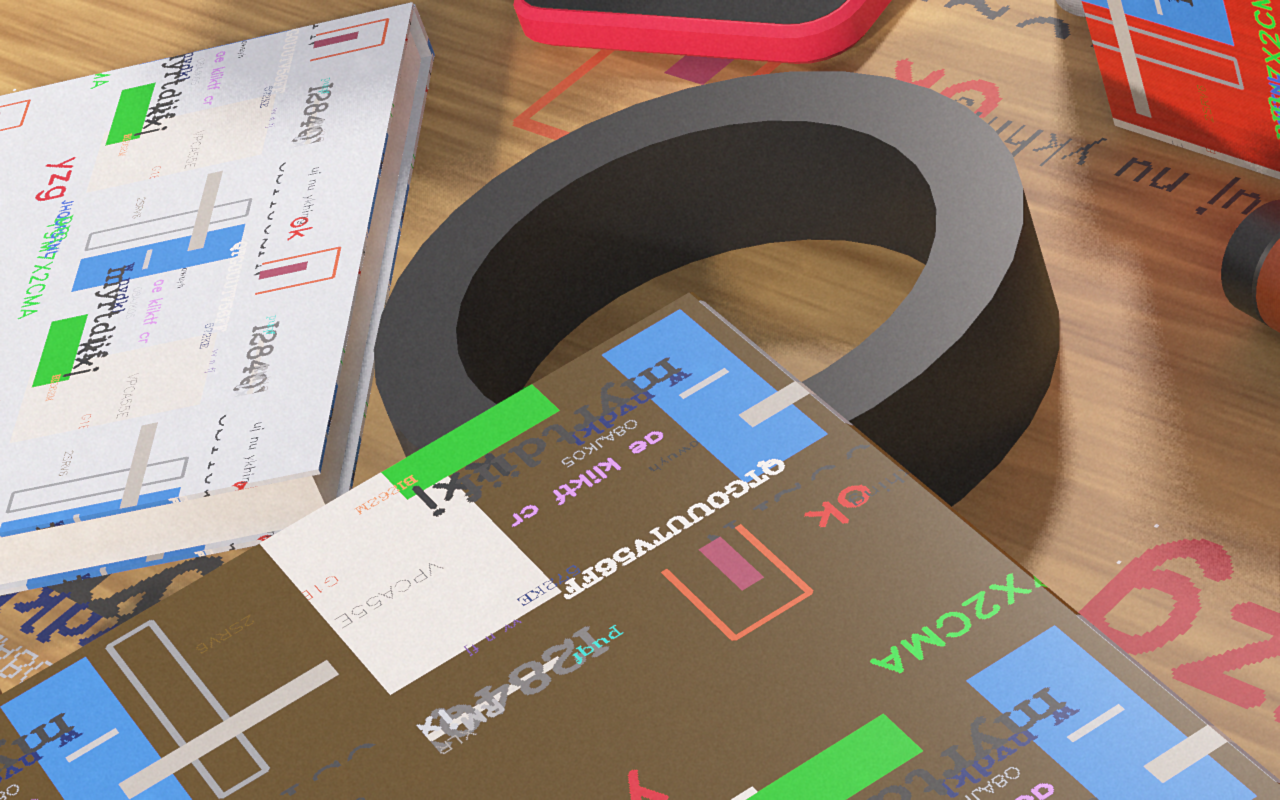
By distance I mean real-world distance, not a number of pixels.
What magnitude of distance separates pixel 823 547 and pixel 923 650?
25 mm

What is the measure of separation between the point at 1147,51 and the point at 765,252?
7.0cm

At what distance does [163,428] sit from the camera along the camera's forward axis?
60.6cm

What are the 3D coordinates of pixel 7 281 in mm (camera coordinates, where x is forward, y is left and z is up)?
(656, 109, 20)

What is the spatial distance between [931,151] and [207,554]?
13.0cm

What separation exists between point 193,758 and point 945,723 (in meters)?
0.10

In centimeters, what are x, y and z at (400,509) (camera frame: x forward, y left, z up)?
(49.2, 3.1, -1.4)

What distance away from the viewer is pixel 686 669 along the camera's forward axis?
0.45 meters

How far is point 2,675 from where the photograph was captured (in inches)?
23.18

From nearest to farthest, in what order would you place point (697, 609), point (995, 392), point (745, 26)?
1. point (697, 609)
2. point (995, 392)
3. point (745, 26)

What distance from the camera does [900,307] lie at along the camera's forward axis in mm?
553

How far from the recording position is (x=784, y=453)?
18.78 inches

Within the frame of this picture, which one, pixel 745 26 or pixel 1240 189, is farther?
pixel 745 26

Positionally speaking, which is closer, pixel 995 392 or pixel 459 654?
pixel 459 654

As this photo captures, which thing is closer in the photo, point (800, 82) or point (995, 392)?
point (995, 392)

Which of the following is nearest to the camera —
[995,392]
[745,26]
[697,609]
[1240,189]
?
[697,609]

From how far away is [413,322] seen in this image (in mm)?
587

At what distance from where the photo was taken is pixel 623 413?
0.49 metres

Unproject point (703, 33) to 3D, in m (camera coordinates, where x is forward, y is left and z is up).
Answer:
(0.664, -0.011, 0.064)

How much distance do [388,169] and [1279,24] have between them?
0.556 ft

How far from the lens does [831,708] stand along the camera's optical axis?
0.44 m

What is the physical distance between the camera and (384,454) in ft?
1.98

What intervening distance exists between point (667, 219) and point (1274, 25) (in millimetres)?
106
